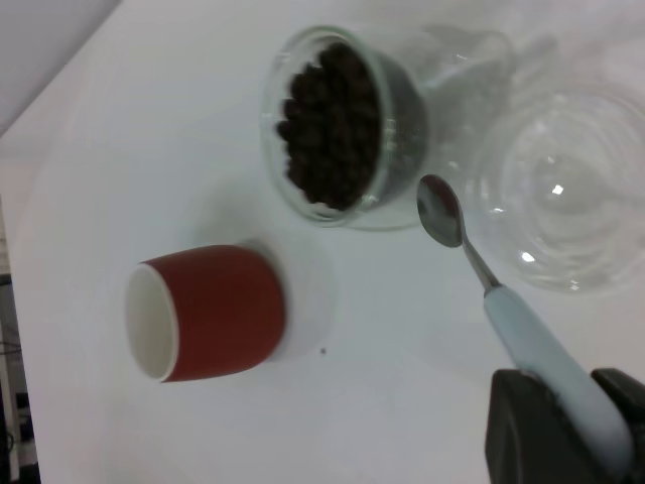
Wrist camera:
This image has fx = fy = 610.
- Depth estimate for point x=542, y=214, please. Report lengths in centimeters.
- 29.2 cm
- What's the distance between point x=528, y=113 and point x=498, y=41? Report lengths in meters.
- 0.039 m
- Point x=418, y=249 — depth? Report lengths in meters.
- 0.349 m
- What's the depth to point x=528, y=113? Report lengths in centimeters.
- 29.1 cm
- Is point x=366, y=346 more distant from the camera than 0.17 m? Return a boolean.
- True
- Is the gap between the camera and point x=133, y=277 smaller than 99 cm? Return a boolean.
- True
